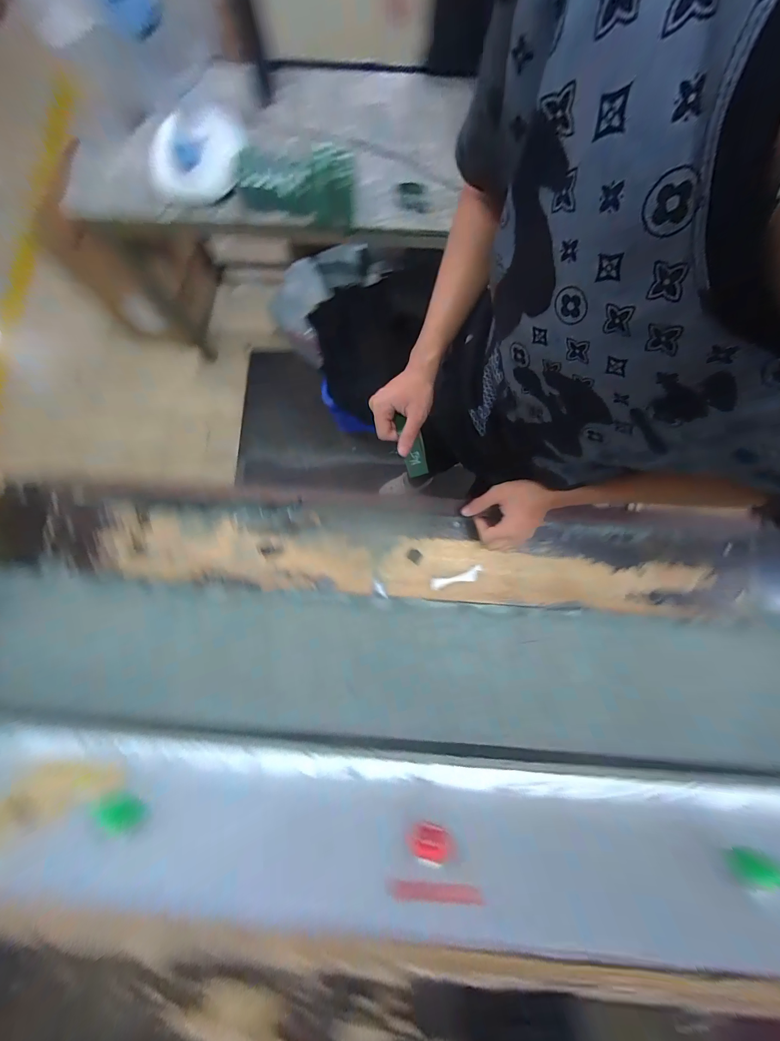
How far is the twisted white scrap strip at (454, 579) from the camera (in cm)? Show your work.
Endpoints: (430, 587), (482, 570)
Actual size ≈ 9.3 cm
Size in pixels = √((482 - 430)² + (587 - 570)²) = 55 px
Focal length ≈ 330 px
Distance from the camera = focal length · actual size / size in pixels = 330 · 9.3 / 55 = 55.8 cm
